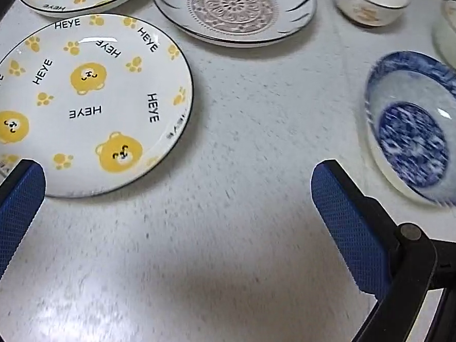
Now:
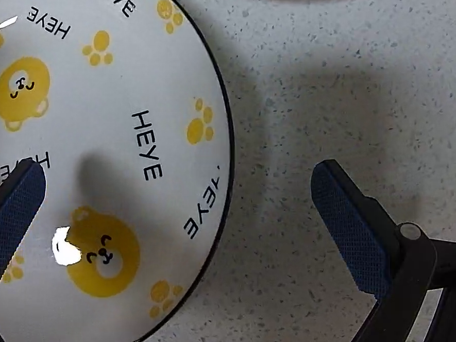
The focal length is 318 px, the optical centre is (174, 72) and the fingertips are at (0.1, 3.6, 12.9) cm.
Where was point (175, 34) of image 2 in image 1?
[174, 60]
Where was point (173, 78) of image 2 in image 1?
[170, 80]
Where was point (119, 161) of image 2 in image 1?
[138, 114]
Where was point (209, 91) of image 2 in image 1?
[186, 84]
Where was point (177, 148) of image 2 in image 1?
[167, 108]
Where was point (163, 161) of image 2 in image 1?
[159, 114]
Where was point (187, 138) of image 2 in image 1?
[172, 103]
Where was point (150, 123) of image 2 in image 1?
[156, 99]
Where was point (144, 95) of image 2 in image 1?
[155, 87]
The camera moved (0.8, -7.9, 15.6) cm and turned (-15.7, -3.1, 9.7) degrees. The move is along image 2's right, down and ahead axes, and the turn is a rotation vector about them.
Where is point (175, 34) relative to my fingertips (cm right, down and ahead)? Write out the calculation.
Match in image 1: (174, 60)
Lens distortion: small
With the camera's turn undone = (174, 60) rotated by (15.7, 3.1, -9.7) degrees = (182, -31)
Parallax in y = -31 - 34 = -65 px
Pixels from centre = -31 - 72 = -103 px
Depth = (focal length * move down - pixels from centre * move ahead) / parallax = (318 * (-7.9) - (-103) * 15.6) / (-65) = (-2512.2 - (-1606.8)) / (-65) = -905.4 / (-65) = 13.9 cm
Right of the camera = (x - centre x) * depth / focal length = (175 - 174) * 13.9 / 318 = 0.0 cm
Down from the camera = (y - centre y) * depth / focal length = (34 - 72) * 13.9 / 318 = -1.7 cm
Offset = (right, down, depth) - fingertips = (0.0, -1.7, 13.9) - (0.1, 3.6, 12.9) = (-0.1, -5.3, 1.0) cm
Would closing now pinch that exact spot? no
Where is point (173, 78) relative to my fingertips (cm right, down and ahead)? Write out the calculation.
Match in image 1: (170, 80)
Lens distortion: small
With the camera's turn undone = (170, 80) rotated by (15.7, 3.1, -9.7) degrees = (181, -9)
Parallax in y = -9 - 78 = -87 px
Pixels from centre = -9 - 72 = -81 px
Depth = (focal length * move down - pixels from centre * move ahead) / parallax = (318 * (-7.9) - (-81) * 15.6) / (-87) = (-2512.2 - (-1263.6)) / (-87) = -1248.6 / (-87) = 14.4 cm
Right of the camera = (x - centre x) * depth / focal length = (173 - 174) * 14.4 / 318 = 0.0 cm
Down from the camera = (y - centre y) * depth / focal length = (78 - 72) * 14.4 / 318 = 0.3 cm
Offset = (right, down, depth) - fingertips = (0.0, 0.3, 14.4) - (0.1, 3.6, 12.9) = (-0.1, -3.3, 1.5) cm
Would closing now pinch that exact spot? no
